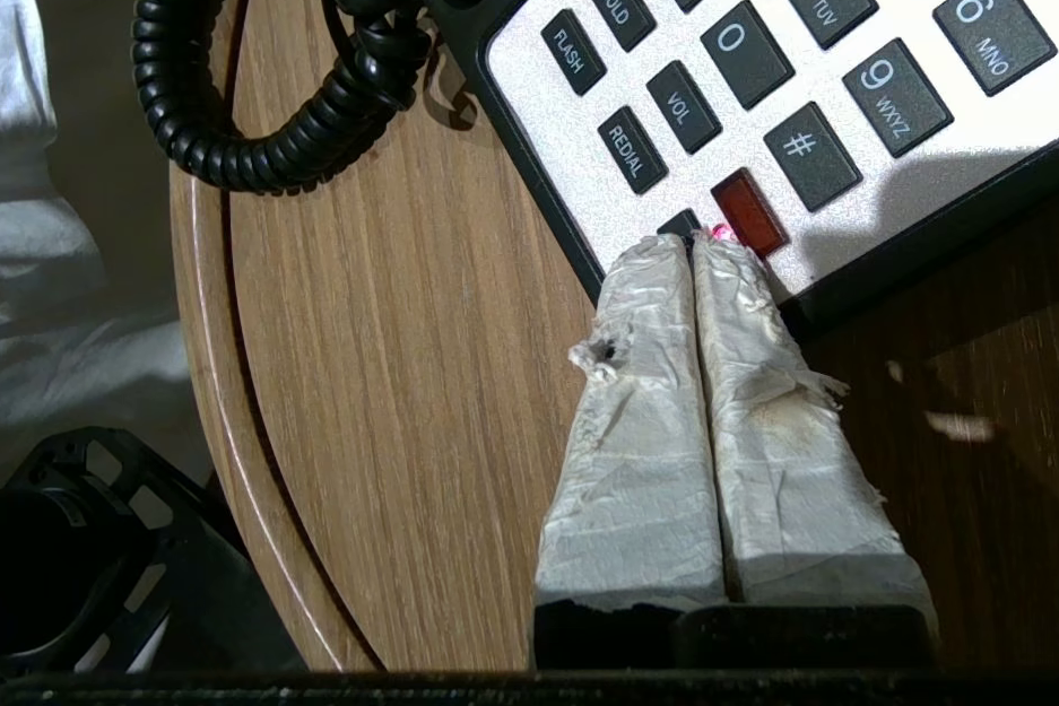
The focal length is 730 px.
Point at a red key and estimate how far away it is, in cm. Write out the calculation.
Location: (749, 211)
Edge pixels: (727, 178), (772, 252)
Size in pixels = sqrt((772 - 727)**2 + (252 - 178)**2) = 87 px
Real size ~ 1.5 cm
Depth = focal length * real size / size in pixels = 730 * 1.5 / 87 = 12.6 cm
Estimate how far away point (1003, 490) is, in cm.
14.2
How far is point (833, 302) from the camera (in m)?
0.117
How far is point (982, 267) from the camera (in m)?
0.139
